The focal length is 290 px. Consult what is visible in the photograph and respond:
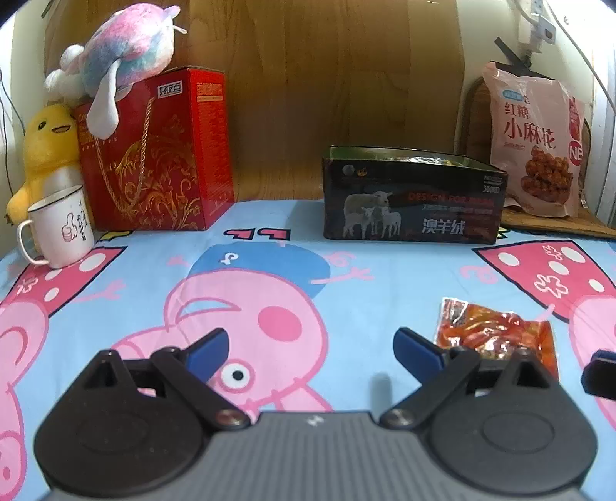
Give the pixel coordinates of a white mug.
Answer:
(60, 227)

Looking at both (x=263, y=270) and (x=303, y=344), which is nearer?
(x=303, y=344)

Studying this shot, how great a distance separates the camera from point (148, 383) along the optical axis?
0.082 meters

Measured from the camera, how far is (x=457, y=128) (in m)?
0.391

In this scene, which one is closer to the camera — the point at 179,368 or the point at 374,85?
the point at 179,368

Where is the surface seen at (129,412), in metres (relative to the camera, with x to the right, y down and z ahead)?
(-0.046, 0.037, 0.053)

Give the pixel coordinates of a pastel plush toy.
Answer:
(123, 58)

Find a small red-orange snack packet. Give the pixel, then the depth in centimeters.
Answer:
(497, 333), 15.5 centimeters

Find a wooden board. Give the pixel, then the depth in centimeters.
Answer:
(327, 77), 34.4 centimeters

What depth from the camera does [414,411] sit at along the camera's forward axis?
61 millimetres

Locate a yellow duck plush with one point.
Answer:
(46,154)

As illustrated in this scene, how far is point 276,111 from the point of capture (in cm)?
37.3

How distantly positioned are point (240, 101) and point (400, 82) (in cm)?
23.6

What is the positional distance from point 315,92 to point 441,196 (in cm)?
23.7

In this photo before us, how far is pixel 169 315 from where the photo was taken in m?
0.197

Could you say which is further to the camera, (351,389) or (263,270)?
(263,270)

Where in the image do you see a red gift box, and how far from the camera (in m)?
(158,154), 0.282 m

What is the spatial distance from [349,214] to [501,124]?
0.987ft

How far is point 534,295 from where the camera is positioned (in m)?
0.201

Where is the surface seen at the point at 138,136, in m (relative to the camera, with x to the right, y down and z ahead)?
(-0.211, -0.153, 0.271)

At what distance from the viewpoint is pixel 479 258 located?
0.258m

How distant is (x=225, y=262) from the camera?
25.8 centimetres

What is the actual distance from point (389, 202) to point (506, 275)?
0.137 meters
